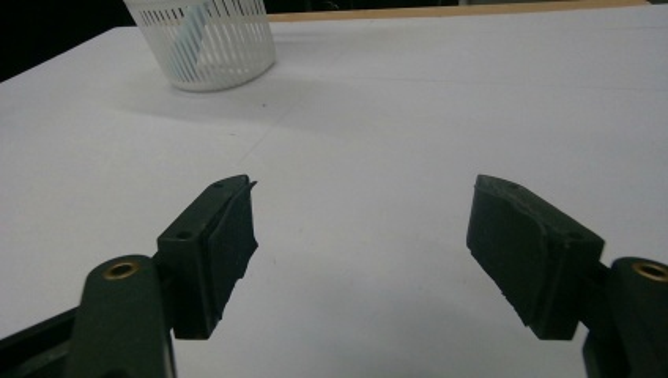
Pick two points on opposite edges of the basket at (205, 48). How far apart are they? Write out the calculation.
Actual span: about 11.9 cm
Edge pixels: (148, 46), (273, 46)
Apparent span = 273 - 148 = 125 px
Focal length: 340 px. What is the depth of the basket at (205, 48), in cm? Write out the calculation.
Depth = focal length * actual span / apparent span = 340 * 11.9 / 125 = 32.4 cm
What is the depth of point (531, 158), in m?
0.200
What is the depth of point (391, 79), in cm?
29.9
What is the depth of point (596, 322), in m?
0.066
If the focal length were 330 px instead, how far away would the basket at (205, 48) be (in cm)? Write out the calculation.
Depth = focal length * actual span / apparent span = 330 * 11.9 / 125 = 31.4 cm
